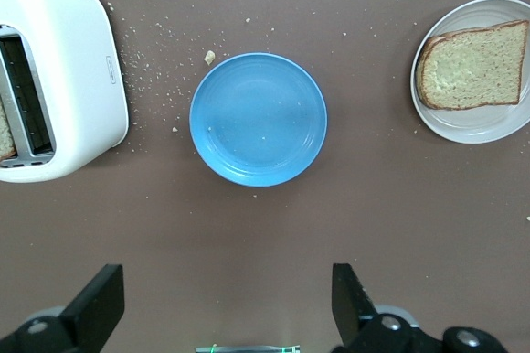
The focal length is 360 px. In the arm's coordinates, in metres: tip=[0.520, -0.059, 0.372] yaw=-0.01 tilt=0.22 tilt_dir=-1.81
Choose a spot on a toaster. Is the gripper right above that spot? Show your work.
Toaster: pixel (65, 61)
Going straight down, the gripper lands at: (257, 103)
Gap right in the image ≈ -0.199 m
Gap up in the image ≈ 0.077 m
Image right, in the arm's axes = (cos(yaw), sin(yaw)) = (cos(-0.01), sin(-0.01)) = (1.000, -0.010)
Image up, in the arm's axes = (-sin(yaw), cos(yaw)) = (0.010, 1.000)
Move = gap right * image right + gap up * image up = -0.199 * (1.000, -0.010) + 0.077 * (0.010, 1.000) = (-0.198, 0.079) m
Goal = tip + move = (0.520, -0.059) + (-0.198, 0.079) = (0.322, 0.020) m
Distance to move = sqrt((-0.198)^2 + 0.079^2) = 0.213 m
Lined up (within 0.02 m)? 0.213 >= 0.02, so no
